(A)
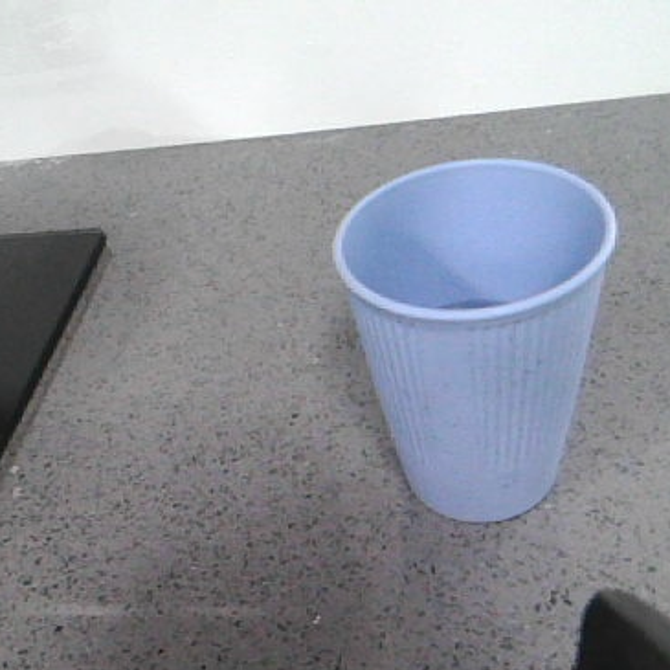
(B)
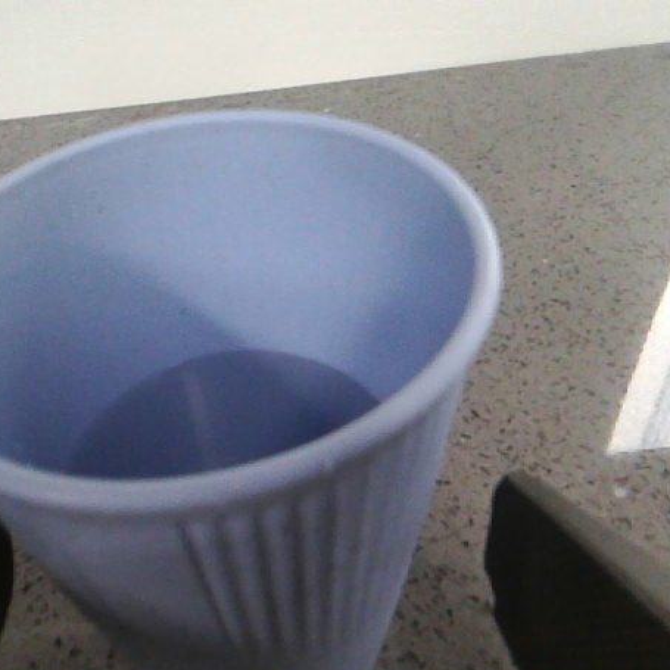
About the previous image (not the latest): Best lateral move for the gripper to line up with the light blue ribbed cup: right.
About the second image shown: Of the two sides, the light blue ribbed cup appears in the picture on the left.
